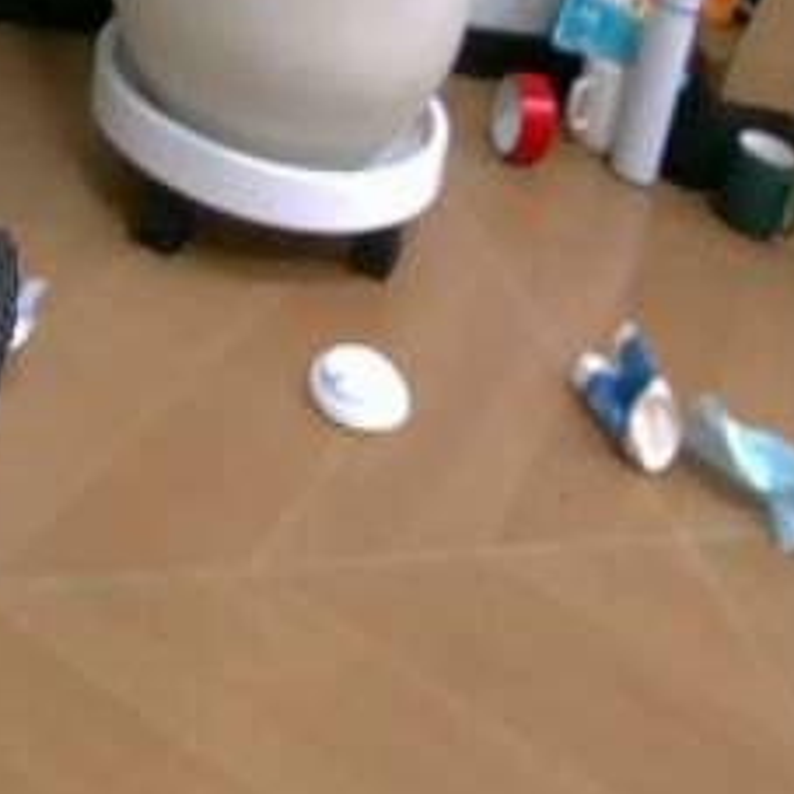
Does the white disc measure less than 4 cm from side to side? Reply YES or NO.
NO
